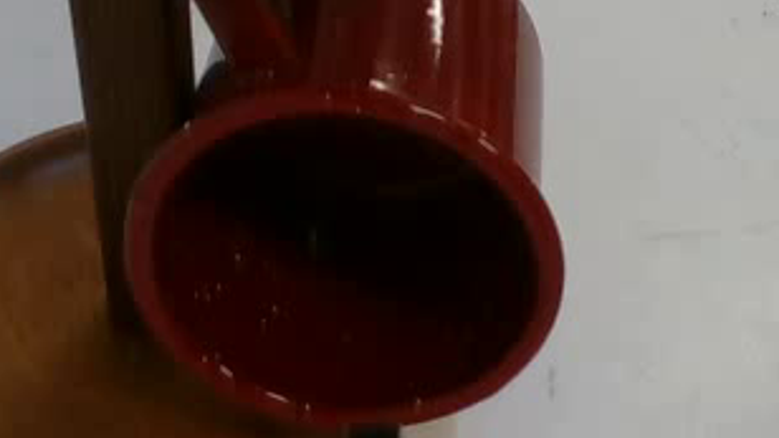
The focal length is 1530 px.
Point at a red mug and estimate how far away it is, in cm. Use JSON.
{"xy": [347, 256], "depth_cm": 42.1}
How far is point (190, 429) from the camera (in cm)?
40.4
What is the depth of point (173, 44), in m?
0.36
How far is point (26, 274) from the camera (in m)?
0.44
